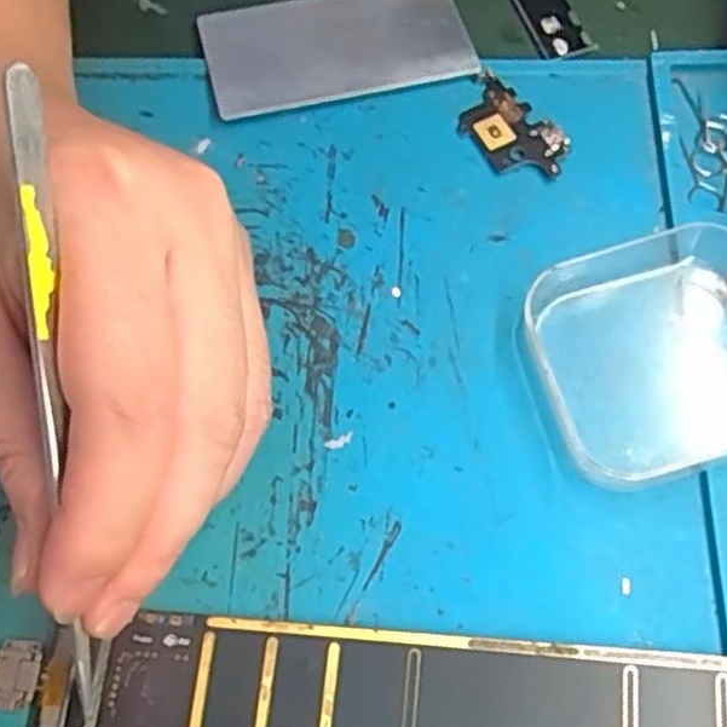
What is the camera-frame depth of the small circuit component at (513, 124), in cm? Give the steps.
Edge pixels: (471, 105), (557, 177)
Actual size across the line of sight: about 3.3 cm
Apparent size = sqrt((557 - 471)^2 + (177 - 105)^2) = 112 px
Focal length: about 830 px
Depth = focal length * actual size / apparent size = 830 * 3.3 / 112 = 24.5 cm
